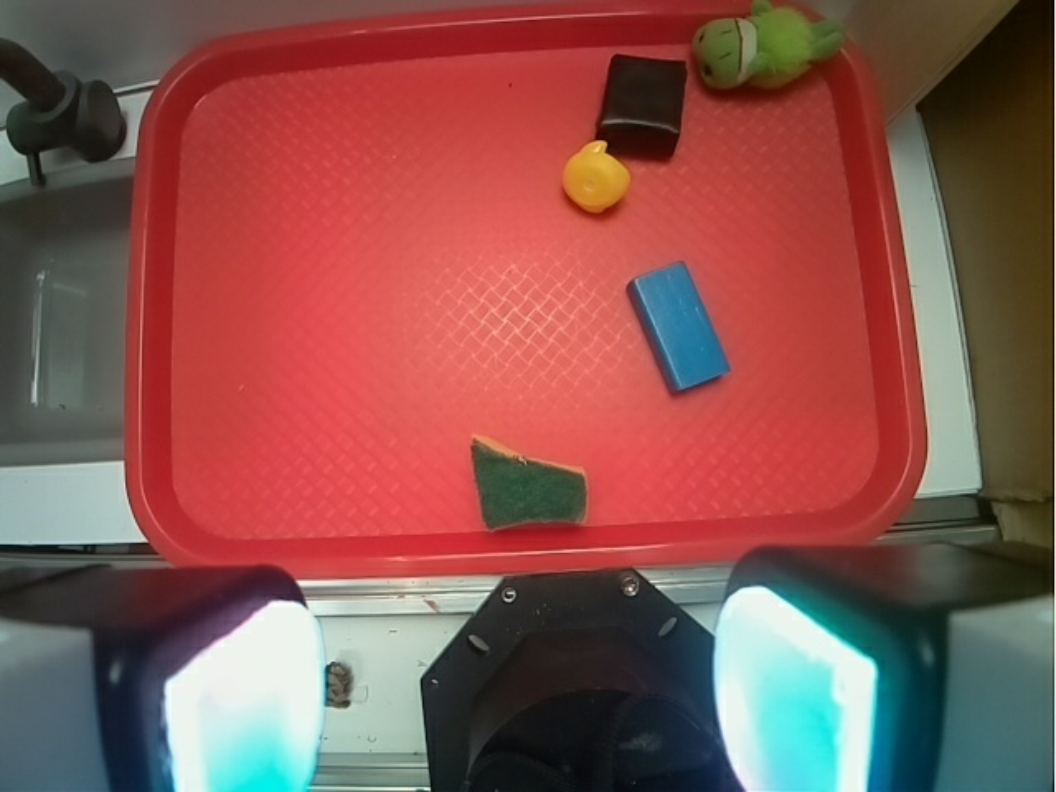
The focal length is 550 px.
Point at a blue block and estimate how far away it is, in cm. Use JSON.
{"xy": [675, 327], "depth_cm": 27.0}
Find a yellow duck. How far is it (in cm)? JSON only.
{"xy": [594, 179], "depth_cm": 27.6}
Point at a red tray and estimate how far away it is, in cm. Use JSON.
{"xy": [330, 299], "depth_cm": 29.8}
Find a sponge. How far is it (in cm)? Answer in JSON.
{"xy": [528, 489], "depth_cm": 26.3}
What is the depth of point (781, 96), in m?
0.295
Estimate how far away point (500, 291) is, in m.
0.293
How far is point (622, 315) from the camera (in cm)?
28.8
